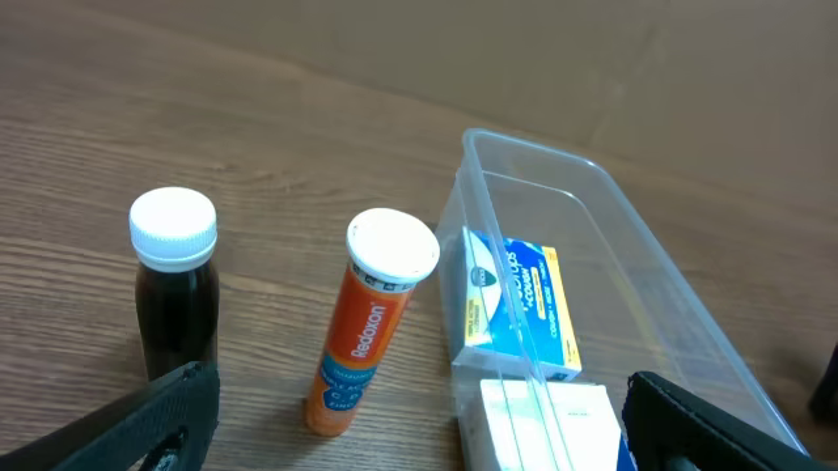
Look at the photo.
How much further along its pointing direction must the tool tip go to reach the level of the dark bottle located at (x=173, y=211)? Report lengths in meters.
The dark bottle located at (x=173, y=211): 0.075 meters.
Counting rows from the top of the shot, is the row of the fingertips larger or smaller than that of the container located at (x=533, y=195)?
The row number is larger for the fingertips.
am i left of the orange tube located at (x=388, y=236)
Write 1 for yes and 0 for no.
0
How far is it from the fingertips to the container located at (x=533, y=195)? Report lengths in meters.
0.297 meters, roughly.
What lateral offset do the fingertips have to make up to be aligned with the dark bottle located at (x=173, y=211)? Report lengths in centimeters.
9.2 centimeters to the left, more or less.
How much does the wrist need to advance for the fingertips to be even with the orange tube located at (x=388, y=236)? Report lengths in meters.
Close to 0.066 meters.
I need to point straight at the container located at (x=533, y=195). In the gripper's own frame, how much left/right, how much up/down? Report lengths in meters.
It's 0.097 meters to the right and 0.057 meters down.
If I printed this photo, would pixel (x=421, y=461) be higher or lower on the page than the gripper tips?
Pixel (x=421, y=461) is lower in the photo.
